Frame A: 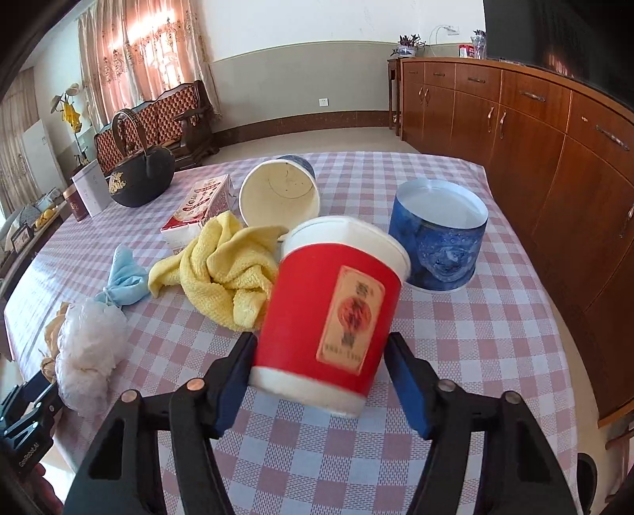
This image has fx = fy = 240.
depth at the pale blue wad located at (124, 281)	0.18 m
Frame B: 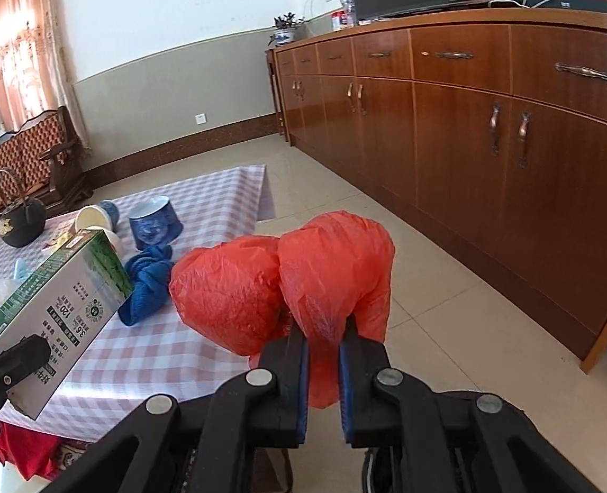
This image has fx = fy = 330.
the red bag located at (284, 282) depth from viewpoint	0.11 m
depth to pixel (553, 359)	0.60 m
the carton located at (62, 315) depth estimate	0.16 m
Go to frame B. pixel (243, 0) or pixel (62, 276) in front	pixel (62, 276)
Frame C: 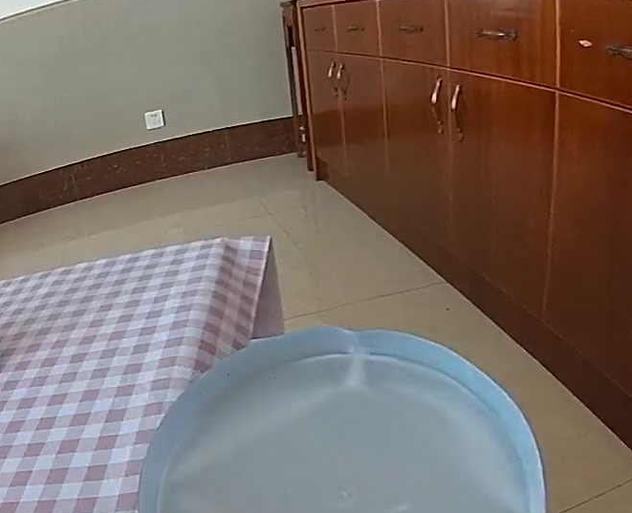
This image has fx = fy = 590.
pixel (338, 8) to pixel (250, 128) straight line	1.13 m
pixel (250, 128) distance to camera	2.86 m
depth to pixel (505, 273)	1.21 m
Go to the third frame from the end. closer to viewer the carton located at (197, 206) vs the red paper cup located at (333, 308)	the red paper cup
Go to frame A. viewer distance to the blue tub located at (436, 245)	0.14 m
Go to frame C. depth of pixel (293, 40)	2.49 m
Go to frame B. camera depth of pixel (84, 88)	2.07 m
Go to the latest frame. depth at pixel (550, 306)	1.06 m
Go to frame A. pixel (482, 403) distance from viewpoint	0.06 m
